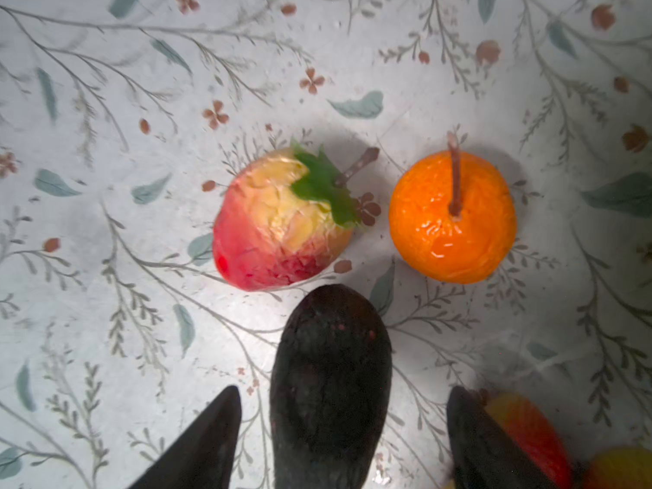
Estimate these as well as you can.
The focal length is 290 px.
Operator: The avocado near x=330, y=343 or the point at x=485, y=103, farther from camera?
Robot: point at x=485, y=103
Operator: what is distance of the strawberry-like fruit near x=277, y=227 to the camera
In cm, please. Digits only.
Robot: 10.2
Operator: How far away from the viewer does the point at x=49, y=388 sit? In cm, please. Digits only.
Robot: 18.0
